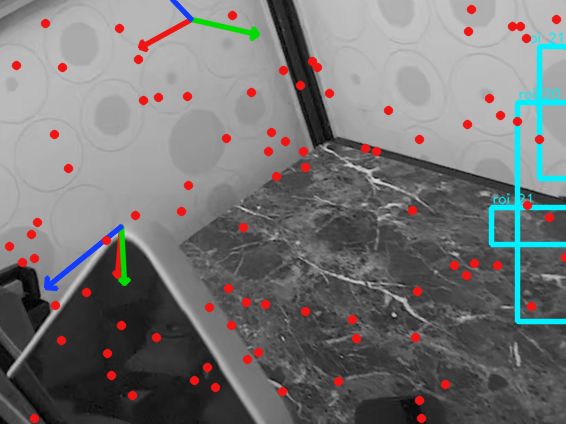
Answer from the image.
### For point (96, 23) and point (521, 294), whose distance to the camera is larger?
Point (96, 23)

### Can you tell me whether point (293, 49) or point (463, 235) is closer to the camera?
Point (463, 235)

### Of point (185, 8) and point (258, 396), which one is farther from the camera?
Point (185, 8)

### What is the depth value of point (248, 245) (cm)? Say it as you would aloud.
Eighty-four centimetres

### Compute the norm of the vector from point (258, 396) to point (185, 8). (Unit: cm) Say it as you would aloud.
Eighty-one centimetres

